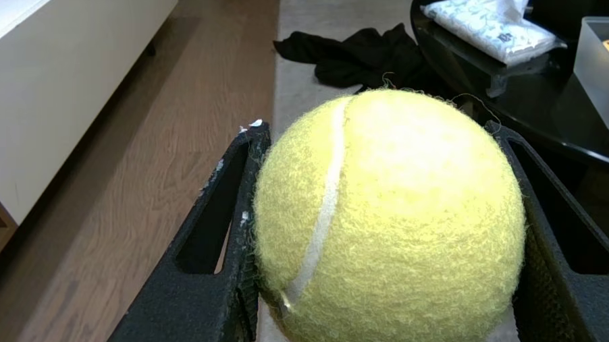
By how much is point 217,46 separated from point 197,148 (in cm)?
59.1

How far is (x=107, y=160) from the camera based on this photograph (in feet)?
3.93

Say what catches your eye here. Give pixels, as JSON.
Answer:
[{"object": "fuzzy yellow-green tennis ball", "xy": [389, 234]}]

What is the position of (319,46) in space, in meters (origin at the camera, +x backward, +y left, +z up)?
(-1.498, -0.048, 0.421)

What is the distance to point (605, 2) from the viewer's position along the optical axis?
61.8 cm

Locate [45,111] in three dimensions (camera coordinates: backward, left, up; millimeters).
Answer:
(-969, 545, 126)

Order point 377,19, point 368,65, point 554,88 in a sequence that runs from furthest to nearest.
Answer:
point 377,19, point 368,65, point 554,88

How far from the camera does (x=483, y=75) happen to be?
617mm

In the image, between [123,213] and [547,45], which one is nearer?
[547,45]

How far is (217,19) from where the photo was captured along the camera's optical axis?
5.986ft

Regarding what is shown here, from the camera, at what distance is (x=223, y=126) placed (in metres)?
1.28

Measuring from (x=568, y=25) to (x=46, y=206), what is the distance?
114.7cm

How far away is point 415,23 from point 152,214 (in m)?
0.71

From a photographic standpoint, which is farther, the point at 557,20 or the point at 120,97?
the point at 120,97

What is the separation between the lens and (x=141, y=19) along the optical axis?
1.40m

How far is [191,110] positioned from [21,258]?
580 mm

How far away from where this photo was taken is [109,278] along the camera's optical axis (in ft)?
3.02

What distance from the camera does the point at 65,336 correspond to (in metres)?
0.84
